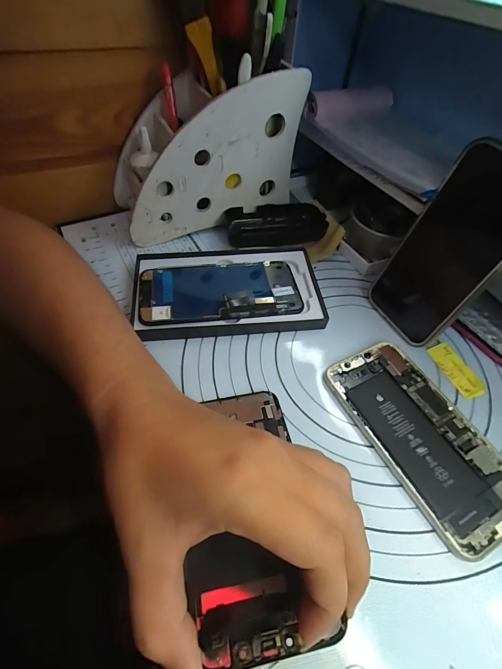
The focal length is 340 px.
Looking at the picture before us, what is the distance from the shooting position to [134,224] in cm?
33.2

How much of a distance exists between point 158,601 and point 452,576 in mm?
169

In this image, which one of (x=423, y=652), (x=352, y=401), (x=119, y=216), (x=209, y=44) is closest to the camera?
(x=423, y=652)

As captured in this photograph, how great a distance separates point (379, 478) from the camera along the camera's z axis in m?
0.23

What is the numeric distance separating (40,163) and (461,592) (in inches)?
18.39

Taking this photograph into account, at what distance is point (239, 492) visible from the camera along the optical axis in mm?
138

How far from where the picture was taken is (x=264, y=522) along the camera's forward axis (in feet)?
0.45

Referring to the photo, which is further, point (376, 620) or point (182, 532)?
point (376, 620)

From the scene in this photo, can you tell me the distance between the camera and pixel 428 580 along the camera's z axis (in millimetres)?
194

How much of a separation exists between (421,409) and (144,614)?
0.22 meters

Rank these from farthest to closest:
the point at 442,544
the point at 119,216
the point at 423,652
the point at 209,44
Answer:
the point at 119,216 → the point at 209,44 → the point at 442,544 → the point at 423,652

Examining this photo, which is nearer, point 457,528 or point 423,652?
point 423,652

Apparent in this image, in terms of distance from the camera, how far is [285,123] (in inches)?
12.74

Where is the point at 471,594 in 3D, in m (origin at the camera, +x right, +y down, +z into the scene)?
(0.126, 0.148, 0.191)

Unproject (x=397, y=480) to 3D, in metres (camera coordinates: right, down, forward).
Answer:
(0.099, 0.099, 0.228)

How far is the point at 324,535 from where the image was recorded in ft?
0.45

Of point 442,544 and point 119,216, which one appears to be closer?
point 442,544

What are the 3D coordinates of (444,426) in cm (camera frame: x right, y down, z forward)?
(14.3, 6.8, 24.8)

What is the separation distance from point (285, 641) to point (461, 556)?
0.396ft

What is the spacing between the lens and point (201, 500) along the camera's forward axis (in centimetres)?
14.1

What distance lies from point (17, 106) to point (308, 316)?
303mm

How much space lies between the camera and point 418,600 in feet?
0.62

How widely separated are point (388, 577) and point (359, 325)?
190 millimetres
